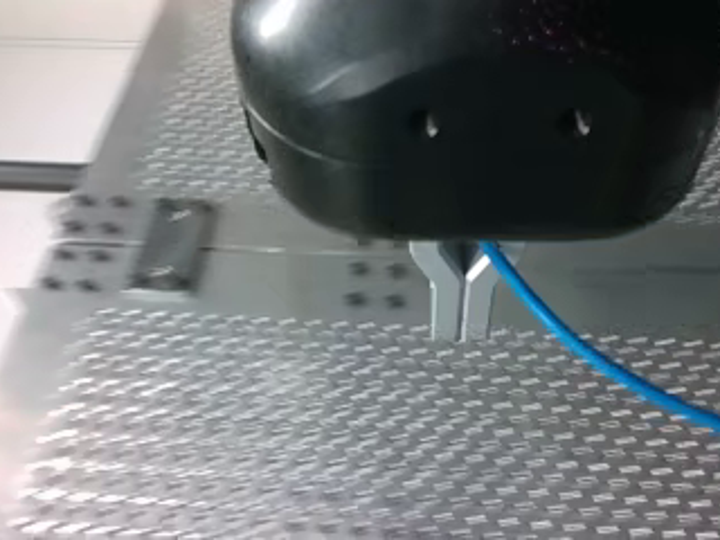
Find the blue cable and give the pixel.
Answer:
[646, 394]

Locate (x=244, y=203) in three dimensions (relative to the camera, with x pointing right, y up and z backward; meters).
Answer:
(-0.099, 0.057, -0.600)

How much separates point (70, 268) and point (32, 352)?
0.08 meters

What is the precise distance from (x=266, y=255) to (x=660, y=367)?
0.31m

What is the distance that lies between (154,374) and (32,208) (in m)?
0.24

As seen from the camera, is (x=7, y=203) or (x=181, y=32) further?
(x=181, y=32)

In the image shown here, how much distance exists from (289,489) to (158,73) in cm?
46.6

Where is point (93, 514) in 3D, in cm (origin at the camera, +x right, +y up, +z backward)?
(-16.8, -15.5, -44.3)

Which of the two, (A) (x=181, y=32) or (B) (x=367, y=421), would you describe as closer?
(B) (x=367, y=421)

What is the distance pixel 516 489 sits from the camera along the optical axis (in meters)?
0.43

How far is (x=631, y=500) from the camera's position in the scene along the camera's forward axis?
41.7cm

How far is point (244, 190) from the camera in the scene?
2.001 feet

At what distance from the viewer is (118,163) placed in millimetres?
642

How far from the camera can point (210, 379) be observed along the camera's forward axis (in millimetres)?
496

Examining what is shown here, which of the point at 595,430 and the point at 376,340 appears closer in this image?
the point at 595,430

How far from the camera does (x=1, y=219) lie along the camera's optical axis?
25.16 inches

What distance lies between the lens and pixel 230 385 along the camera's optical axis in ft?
1.61

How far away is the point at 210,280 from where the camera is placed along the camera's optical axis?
0.55 m
